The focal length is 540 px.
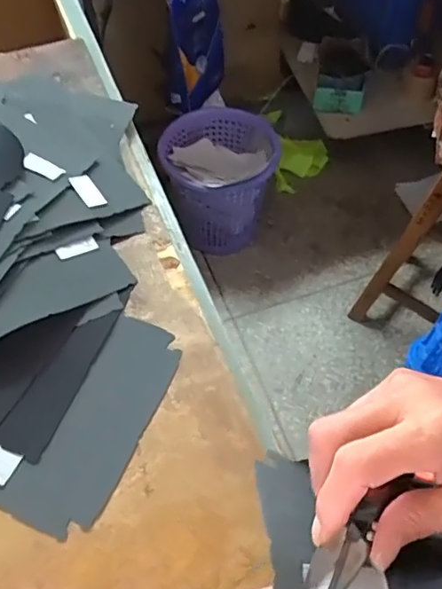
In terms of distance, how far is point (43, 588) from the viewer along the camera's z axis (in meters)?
0.33

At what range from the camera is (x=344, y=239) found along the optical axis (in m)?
1.55

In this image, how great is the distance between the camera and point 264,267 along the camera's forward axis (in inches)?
60.43

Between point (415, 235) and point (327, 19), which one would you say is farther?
point (327, 19)

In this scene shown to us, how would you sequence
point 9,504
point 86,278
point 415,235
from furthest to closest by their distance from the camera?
point 415,235 → point 86,278 → point 9,504

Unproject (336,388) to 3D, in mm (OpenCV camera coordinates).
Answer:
(284, 232, 1314)

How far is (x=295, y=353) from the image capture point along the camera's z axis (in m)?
1.35

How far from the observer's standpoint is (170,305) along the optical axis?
0.46 metres

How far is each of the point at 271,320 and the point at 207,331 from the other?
38.21 inches

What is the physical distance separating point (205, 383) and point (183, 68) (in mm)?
1193

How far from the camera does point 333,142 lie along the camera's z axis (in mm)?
1661

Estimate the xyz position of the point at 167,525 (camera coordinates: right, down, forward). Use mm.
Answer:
(-36, 154, 354)

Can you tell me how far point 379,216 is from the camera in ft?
5.15

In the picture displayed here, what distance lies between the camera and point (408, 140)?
1.59m

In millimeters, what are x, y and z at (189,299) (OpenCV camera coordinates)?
(-27, 4, 461)

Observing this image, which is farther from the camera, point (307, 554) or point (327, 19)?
point (327, 19)

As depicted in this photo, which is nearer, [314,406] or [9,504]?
[9,504]

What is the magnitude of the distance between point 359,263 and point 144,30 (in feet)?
3.33

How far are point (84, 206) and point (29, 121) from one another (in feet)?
0.43

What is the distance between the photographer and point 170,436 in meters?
0.39

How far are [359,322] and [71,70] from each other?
37.69 inches

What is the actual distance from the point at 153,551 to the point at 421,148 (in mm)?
1544

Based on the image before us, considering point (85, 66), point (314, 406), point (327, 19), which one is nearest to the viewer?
point (85, 66)
